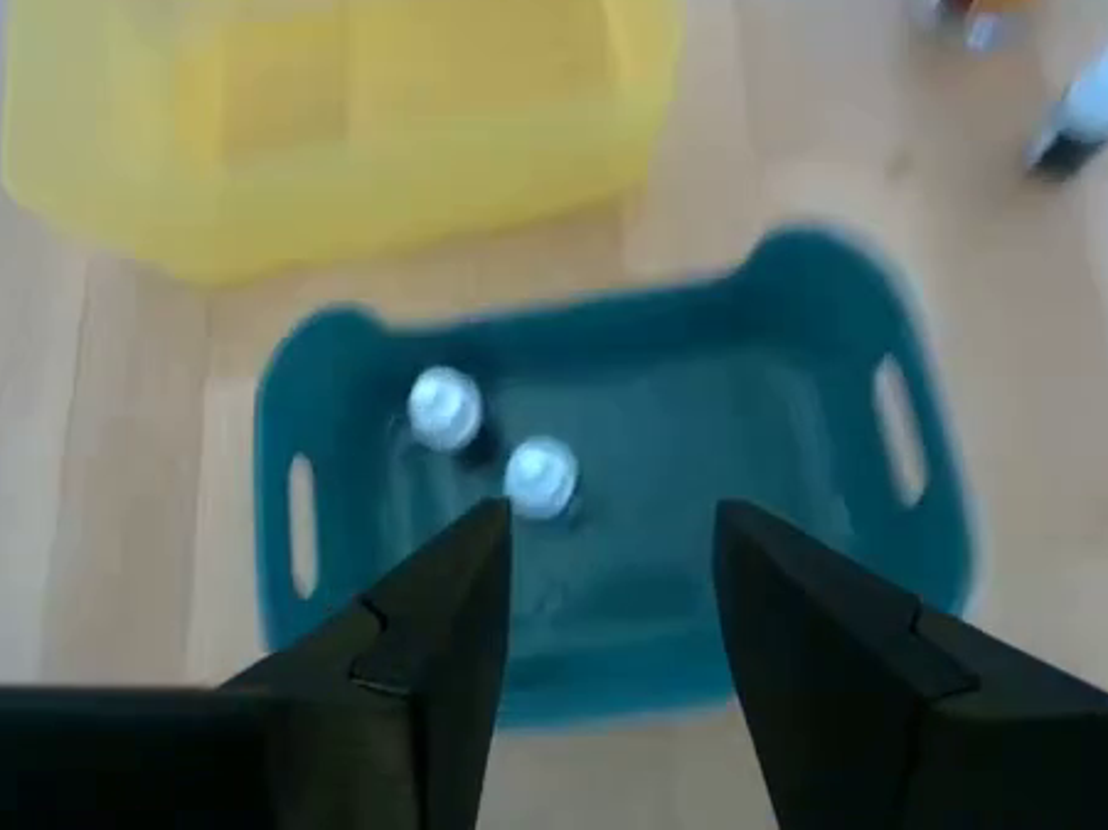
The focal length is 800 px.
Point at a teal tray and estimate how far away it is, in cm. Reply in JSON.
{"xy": [695, 382], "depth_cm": 24.0}
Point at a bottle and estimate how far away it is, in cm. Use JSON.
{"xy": [1101, 104], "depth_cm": 21.8}
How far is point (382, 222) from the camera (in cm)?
24.8
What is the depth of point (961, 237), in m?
0.245
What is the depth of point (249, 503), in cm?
24.8
